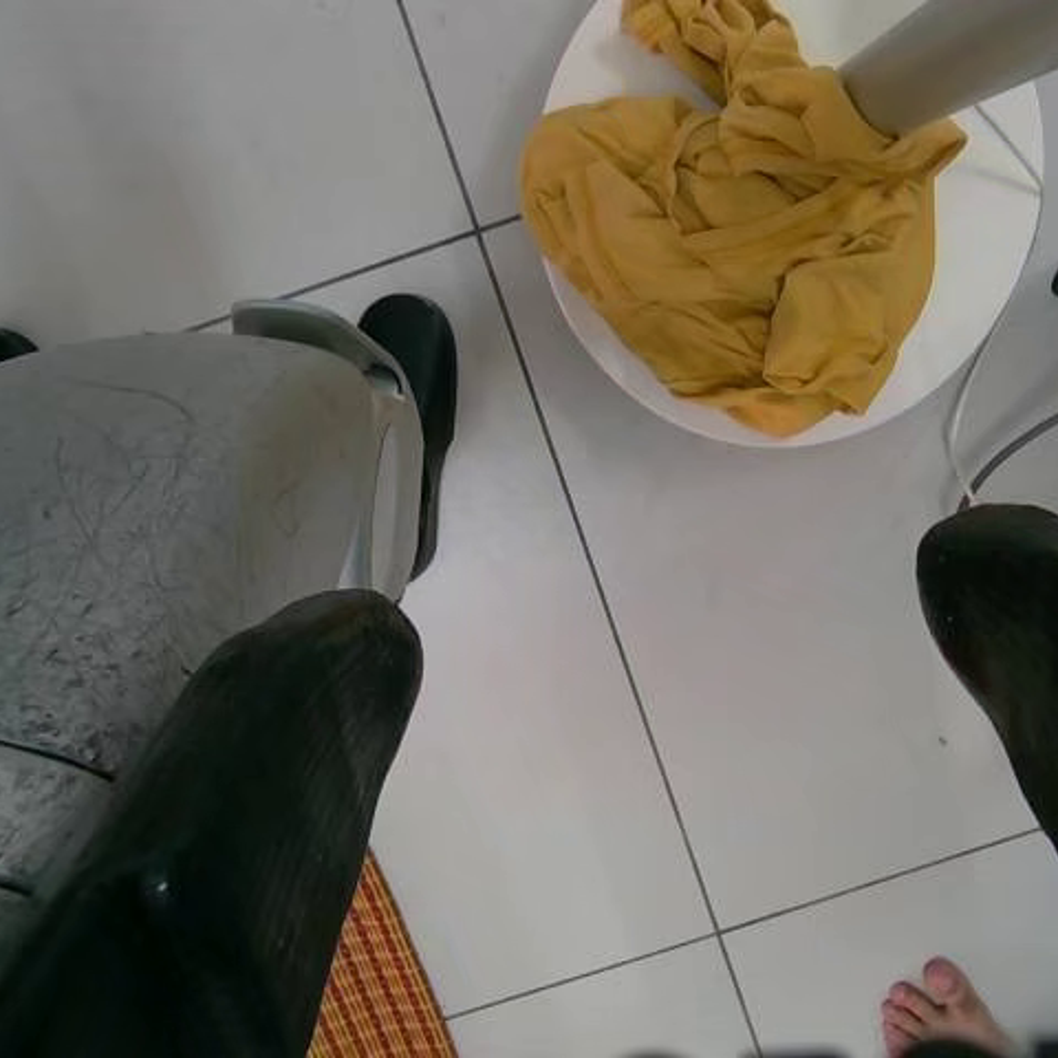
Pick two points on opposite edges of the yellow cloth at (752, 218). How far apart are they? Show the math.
Real size ≈ 23.1 cm
Edge pixels: (582, 106), (913, 324)
Size in pixels = √((913 − 582)² + (324 − 106)²) = 396 px
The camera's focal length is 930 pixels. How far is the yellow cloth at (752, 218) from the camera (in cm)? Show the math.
Depth = focal length × real size / size in pixels = 930 × 23.1 / 396 = 54.2 cm
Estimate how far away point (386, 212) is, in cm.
60.3
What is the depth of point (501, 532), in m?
0.671
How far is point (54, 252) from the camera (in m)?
0.596
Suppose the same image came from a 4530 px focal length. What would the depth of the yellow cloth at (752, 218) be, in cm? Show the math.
Depth = focal length × real size / size in pixels = 4530 × 23.1 / 396 = 264.2 cm
